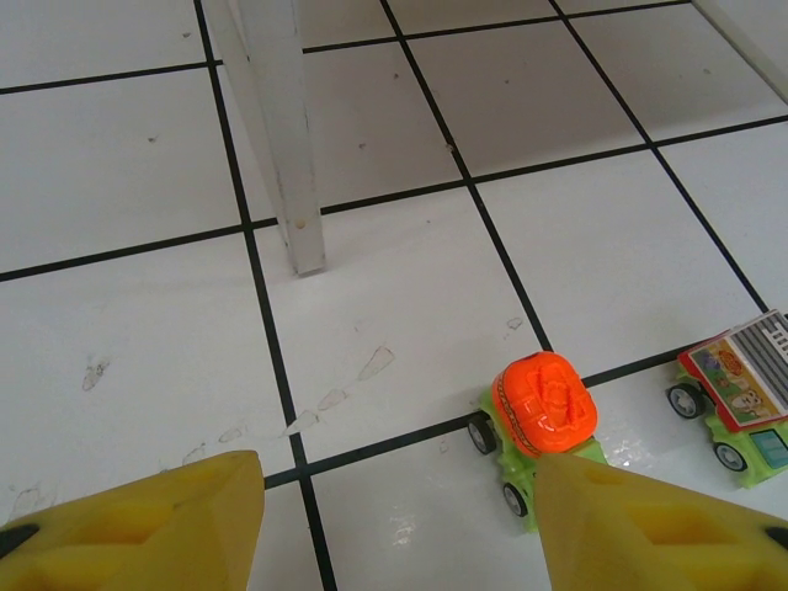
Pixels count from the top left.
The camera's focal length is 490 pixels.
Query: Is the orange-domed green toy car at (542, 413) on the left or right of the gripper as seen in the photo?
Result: right
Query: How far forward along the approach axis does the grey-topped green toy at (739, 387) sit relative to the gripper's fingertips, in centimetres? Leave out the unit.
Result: 5.9
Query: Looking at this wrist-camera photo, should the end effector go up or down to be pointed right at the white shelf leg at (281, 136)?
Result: up
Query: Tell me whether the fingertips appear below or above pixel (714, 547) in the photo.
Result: above
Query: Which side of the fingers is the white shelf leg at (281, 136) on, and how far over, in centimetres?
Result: 3.1 left
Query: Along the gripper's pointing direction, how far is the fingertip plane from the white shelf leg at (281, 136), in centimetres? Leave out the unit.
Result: 6.4
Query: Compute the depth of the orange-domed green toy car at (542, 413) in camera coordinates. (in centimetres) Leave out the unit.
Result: 14.0
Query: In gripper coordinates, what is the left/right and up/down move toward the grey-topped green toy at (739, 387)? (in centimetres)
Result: 11.1 right / 2.3 down
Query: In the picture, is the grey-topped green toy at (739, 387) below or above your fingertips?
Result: above
